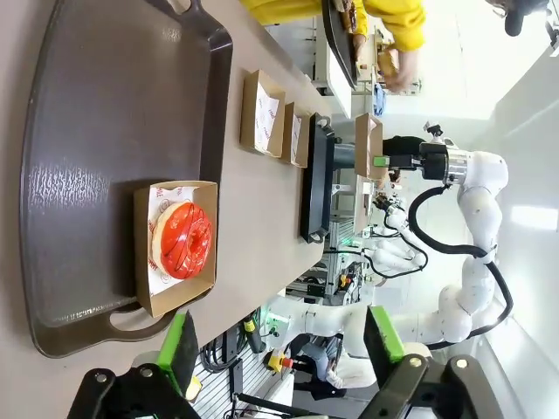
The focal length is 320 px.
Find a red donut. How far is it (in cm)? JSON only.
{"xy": [181, 243], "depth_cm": 34.0}
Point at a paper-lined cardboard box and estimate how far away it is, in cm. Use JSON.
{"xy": [301, 124], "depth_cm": 82.8}
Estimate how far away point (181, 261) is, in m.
0.34
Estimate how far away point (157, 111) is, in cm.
33.7
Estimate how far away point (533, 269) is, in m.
2.19
